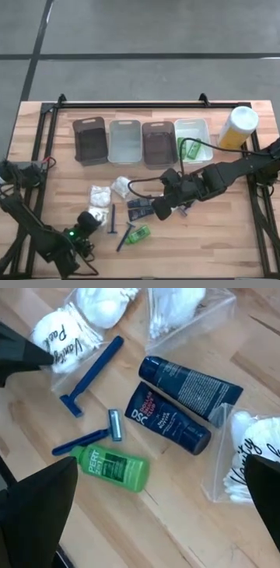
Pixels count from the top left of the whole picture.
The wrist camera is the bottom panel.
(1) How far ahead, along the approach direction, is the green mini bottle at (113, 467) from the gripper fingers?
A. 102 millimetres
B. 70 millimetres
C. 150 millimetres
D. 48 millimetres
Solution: C.
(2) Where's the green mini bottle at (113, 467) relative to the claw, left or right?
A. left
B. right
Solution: A.
